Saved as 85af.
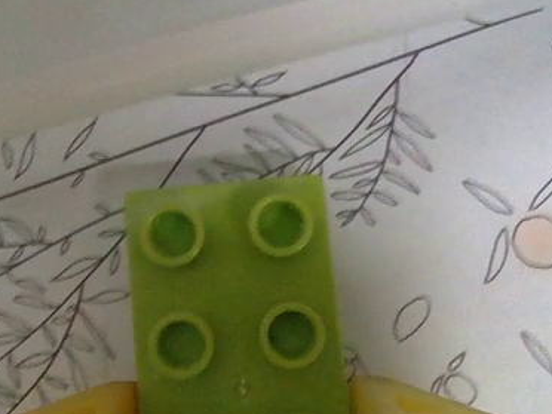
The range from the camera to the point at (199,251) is 3.4 inches.
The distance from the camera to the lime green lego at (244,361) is 3.3 inches.
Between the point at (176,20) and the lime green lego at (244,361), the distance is 1.9 inches.
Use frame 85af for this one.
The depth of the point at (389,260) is 3.9 inches.
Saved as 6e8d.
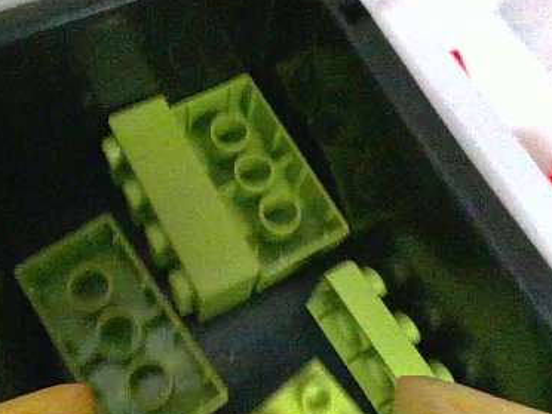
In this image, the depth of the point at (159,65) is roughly 6.4 inches.
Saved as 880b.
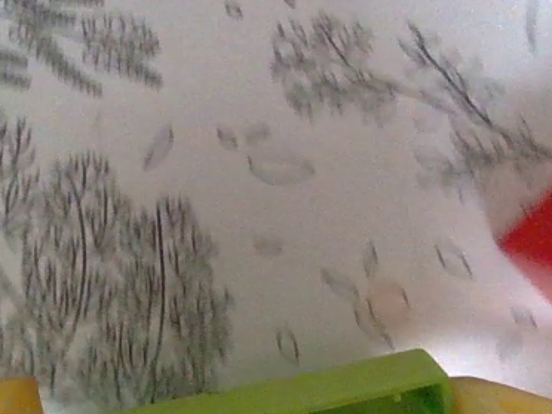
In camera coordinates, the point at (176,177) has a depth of 3.9 inches.
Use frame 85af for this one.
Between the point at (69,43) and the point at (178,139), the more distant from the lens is the point at (178,139).
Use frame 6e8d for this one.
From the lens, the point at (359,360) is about 7.0 inches away.
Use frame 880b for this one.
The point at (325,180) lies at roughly 4.1 inches from the camera.
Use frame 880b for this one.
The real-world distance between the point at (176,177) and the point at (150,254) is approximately 0.6 inches.
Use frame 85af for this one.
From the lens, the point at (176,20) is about 2.5 inches away.
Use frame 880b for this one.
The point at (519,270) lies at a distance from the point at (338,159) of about 1.6 inches.
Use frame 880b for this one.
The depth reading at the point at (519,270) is 4.3 inches.
